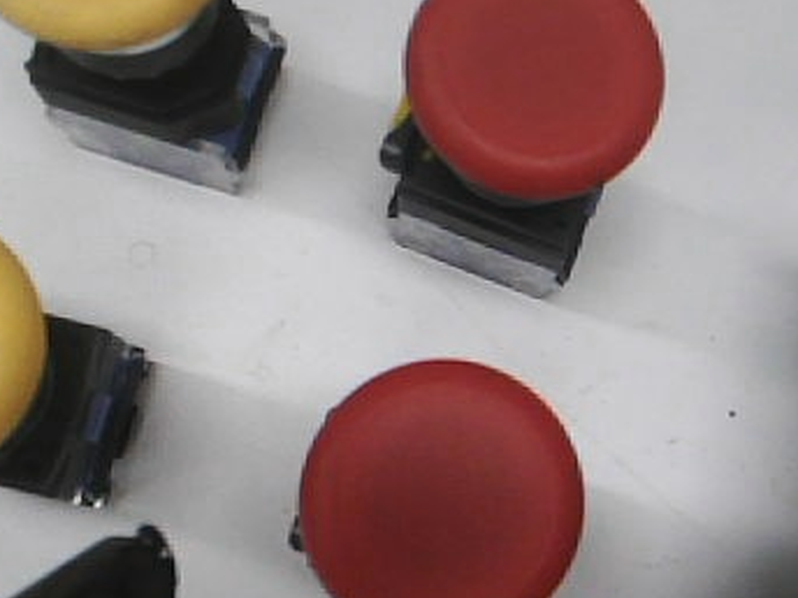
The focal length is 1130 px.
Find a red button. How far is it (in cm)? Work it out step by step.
Position in the image: (537, 54)
Endpoints: (407, 74), (662, 74)
Apparent span = 662 - 407 = 255 px
Physical span ≈ 3.8 cm
Distance from the camera = focal length * physical span / apparent span = 1130 * 3.8 / 255 = 16.8 cm
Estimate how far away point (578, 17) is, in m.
0.17
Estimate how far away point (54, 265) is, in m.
0.22
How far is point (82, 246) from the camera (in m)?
0.23
